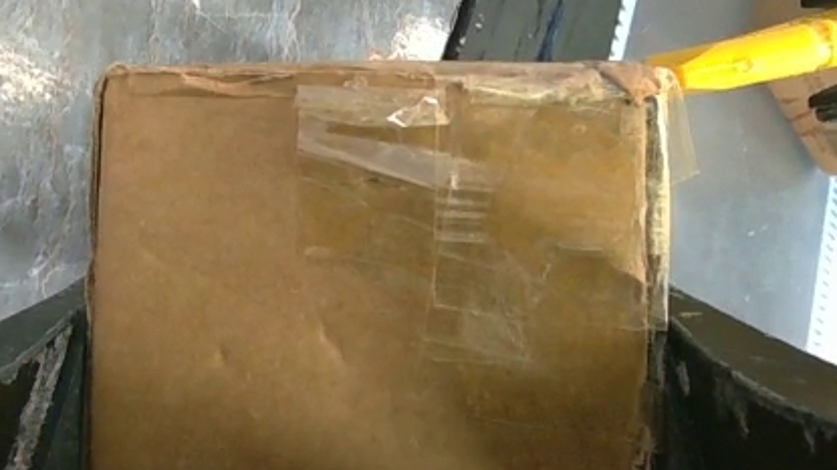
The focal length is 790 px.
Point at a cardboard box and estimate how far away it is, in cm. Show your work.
Position in the image: (380, 277)
Opposite edges: (93, 344), (652, 349)
Span in the image = √((652 − 93)² + (349 − 344)²) = 559 px
Physical span ≈ 6.7 cm
Depth = focal length × physical span / span in the image = 790 × 6.7 / 559 = 9.5 cm
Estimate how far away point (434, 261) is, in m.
0.094
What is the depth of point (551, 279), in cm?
9.4
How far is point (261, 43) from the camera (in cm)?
31.7
